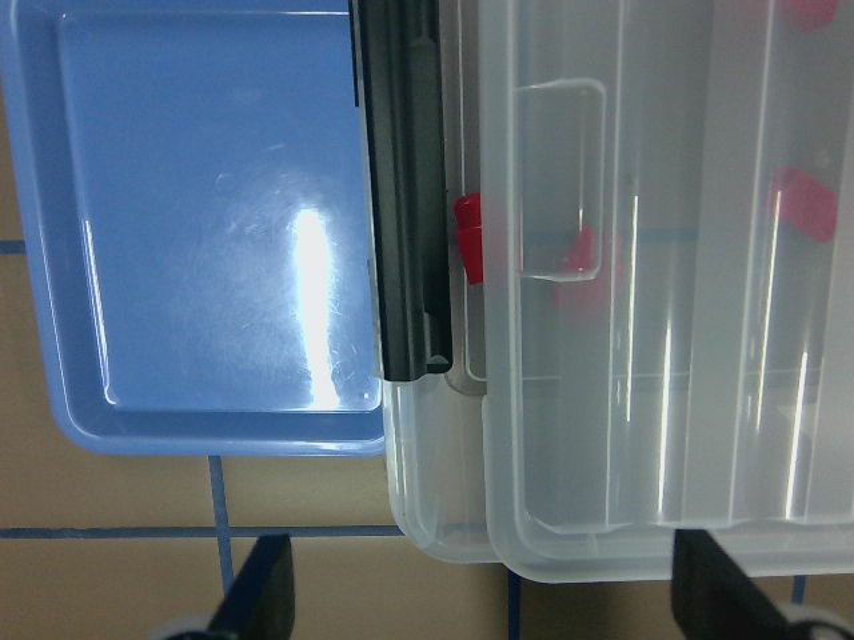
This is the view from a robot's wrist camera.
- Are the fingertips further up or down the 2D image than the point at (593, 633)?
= Up.
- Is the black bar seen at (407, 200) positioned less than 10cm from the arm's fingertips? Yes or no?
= No.
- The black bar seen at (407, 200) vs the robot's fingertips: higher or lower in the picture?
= Higher.
